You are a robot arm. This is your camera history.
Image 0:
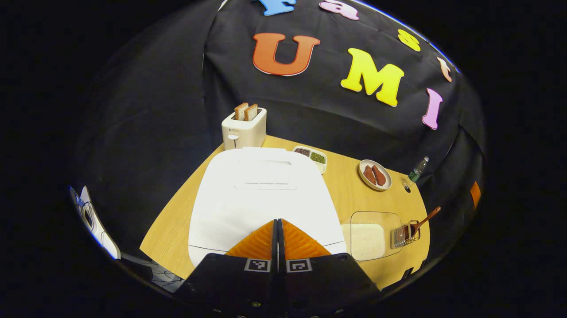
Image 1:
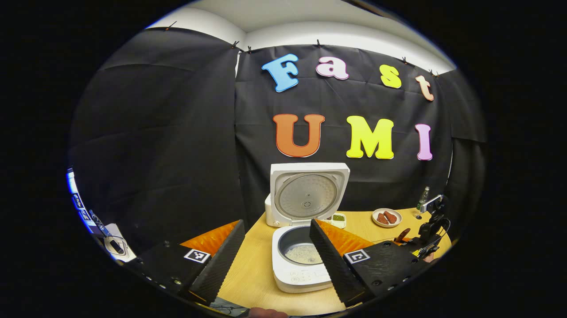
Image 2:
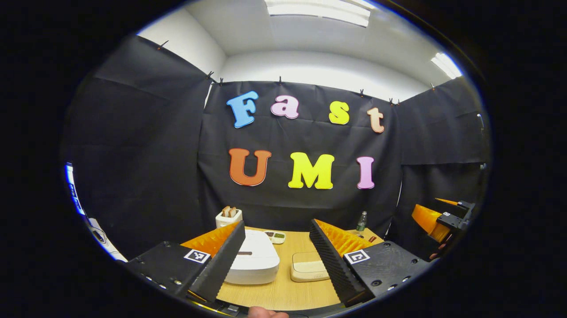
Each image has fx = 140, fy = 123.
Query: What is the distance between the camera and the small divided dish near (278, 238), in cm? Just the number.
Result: 76.5
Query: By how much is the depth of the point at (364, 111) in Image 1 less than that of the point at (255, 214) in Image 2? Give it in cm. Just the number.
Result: 24.3
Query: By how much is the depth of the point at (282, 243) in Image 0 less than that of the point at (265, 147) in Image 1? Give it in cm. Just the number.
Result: 79.7
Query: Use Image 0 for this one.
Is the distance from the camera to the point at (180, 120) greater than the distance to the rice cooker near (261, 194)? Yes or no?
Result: Yes
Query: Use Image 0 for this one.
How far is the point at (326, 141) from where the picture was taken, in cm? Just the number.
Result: 74.4
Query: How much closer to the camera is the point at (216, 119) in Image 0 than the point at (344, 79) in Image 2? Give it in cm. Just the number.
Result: 38.1
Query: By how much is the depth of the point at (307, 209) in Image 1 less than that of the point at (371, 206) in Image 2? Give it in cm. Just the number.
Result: 46.3
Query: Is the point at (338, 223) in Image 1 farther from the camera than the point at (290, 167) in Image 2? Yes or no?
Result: No
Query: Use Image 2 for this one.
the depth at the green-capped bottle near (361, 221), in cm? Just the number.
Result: 73.6
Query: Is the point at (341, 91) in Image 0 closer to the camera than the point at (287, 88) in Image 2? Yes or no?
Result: Yes
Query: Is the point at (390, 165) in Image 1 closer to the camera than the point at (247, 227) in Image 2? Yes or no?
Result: Yes
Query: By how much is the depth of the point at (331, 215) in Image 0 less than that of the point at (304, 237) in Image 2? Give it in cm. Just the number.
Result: 61.4
